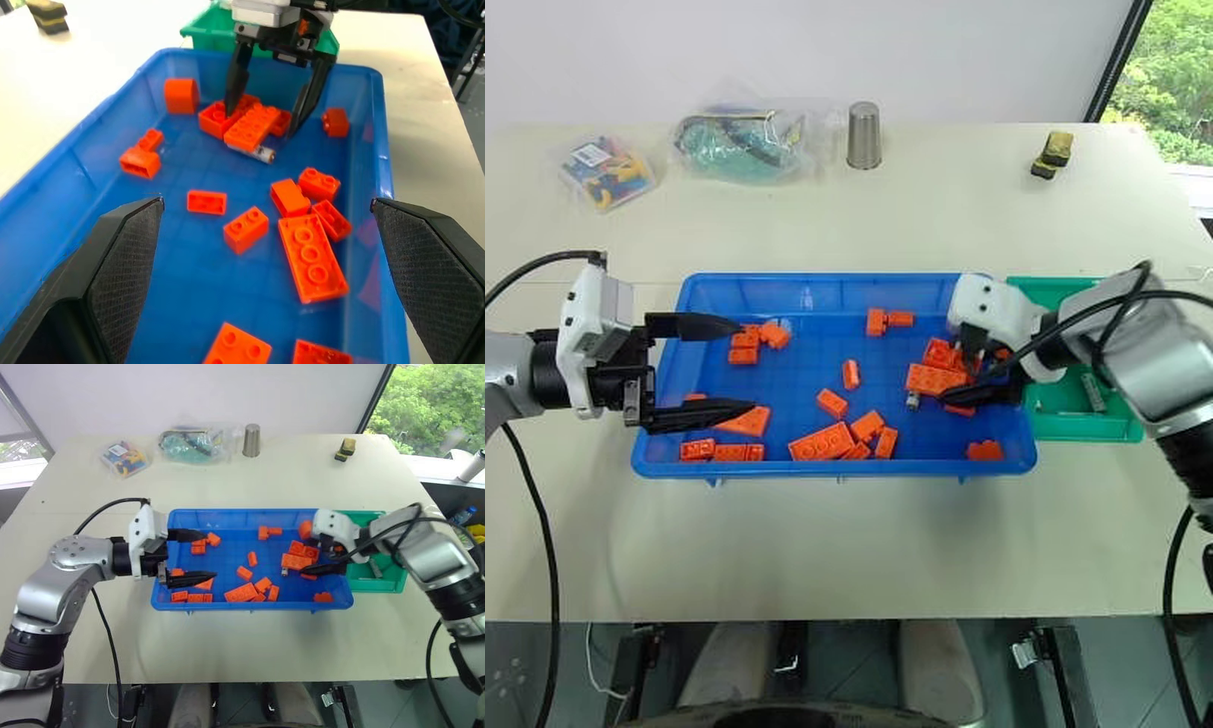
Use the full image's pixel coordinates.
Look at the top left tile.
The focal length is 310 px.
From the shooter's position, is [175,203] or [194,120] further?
[194,120]

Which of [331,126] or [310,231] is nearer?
[310,231]

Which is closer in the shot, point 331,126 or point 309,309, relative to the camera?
point 309,309

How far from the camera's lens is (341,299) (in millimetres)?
188

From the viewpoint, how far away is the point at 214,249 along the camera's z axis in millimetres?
216

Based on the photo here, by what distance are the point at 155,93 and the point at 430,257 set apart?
0.295 metres

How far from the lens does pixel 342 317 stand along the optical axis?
0.180 metres

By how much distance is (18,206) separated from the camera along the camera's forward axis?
0.592ft

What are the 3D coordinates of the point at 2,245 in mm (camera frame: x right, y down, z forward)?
(-140, 37, 173)

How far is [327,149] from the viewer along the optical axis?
28.7 cm

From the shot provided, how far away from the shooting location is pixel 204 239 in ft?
0.728

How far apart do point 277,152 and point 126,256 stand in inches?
8.98

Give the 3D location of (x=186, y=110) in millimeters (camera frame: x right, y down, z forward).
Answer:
(-60, -77, 327)

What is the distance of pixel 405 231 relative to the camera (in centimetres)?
8.2

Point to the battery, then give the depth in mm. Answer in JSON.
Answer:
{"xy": [256, 154], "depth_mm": 270}

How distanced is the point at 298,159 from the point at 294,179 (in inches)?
1.07

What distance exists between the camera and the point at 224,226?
229mm

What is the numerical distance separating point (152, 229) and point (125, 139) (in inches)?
8.07
